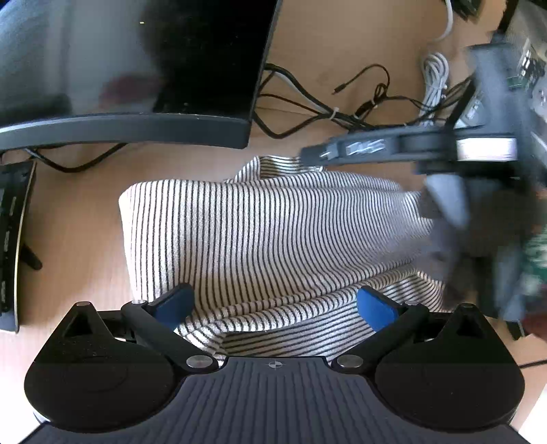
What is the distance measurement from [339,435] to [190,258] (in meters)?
0.124

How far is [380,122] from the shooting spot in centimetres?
38.4

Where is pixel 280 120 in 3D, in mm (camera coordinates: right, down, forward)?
(9, -142, 332)

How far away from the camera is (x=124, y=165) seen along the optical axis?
0.738ft

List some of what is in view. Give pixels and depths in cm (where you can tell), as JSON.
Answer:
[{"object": "dark monitor", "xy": [137, 68], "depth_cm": 9.6}, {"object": "white garment", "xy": [274, 232]}, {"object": "light tan wooden worktop", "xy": [79, 239], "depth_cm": 16.6}]

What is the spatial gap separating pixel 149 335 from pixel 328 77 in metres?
0.367

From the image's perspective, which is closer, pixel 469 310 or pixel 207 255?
pixel 469 310

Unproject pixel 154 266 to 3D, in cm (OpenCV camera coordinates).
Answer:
(-6.5, 2.3, 12.7)

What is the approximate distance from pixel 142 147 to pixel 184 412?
27.0 centimetres

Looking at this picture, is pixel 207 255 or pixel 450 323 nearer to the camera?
pixel 450 323

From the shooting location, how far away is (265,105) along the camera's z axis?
346mm

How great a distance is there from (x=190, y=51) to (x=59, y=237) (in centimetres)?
18.0

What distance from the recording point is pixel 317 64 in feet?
0.978

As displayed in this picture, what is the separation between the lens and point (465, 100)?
29.0 centimetres

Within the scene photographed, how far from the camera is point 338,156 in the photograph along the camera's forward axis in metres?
0.146

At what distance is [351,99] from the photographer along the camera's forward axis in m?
0.347

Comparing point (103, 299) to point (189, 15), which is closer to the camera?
point (189, 15)

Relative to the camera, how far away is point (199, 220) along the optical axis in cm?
14.9
